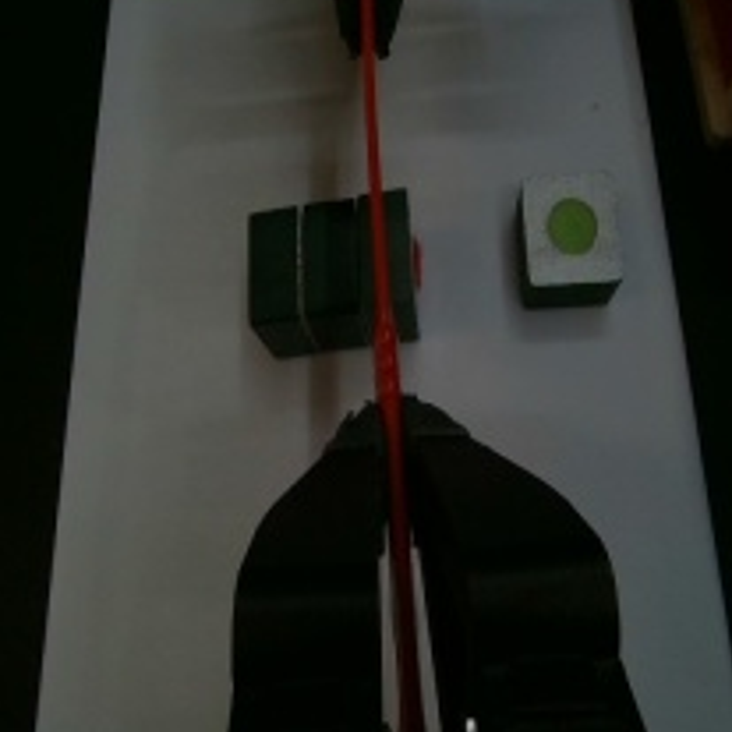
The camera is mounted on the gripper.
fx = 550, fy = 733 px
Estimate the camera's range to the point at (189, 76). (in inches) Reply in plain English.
The camera is 11.2 in from the point at (189, 76).
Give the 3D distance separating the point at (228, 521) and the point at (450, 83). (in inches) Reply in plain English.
roughly 7.2 in
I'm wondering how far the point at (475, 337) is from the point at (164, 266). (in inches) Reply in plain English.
About 5.8 in, straight-line.
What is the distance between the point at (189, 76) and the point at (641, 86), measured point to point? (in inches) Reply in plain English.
Looks like 8.8 in.
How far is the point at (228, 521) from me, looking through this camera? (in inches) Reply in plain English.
Somewhere near 9.2 in.
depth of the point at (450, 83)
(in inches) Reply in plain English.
It's 10.4 in away.
